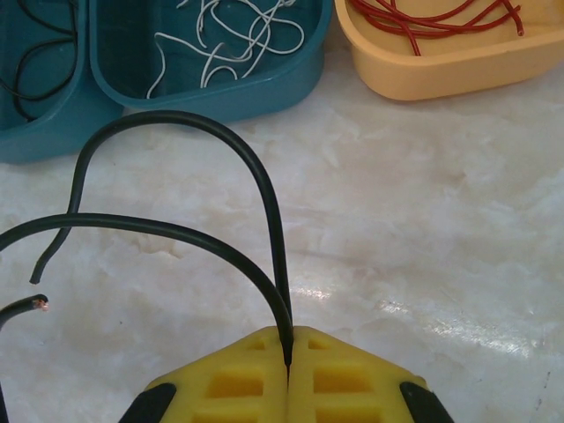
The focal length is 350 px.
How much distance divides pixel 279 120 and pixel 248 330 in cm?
15.7

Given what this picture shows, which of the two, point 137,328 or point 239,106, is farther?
point 137,328

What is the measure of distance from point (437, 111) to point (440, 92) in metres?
0.019

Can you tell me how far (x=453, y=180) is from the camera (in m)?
0.233

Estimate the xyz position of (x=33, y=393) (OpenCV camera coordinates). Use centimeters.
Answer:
(-19.3, 13.8, 26.6)

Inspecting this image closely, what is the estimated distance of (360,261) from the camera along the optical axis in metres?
0.236

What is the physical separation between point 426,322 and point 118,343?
0.727 ft

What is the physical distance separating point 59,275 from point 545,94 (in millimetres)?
387

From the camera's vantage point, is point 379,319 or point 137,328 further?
point 137,328

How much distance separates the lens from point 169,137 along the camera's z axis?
28.5cm

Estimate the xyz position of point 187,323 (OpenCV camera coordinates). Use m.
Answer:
(-0.069, 0.079, 0.252)

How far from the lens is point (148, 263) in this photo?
0.267m

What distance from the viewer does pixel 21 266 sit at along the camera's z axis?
0.291 m

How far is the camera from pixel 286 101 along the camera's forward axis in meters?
0.246

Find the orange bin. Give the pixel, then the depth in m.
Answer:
(414, 79), 0.206 m

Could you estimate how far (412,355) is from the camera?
218 millimetres

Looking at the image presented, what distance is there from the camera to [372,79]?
0.231m

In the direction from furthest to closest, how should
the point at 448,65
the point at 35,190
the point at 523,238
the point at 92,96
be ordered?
the point at 35,190 → the point at 92,96 → the point at 523,238 → the point at 448,65
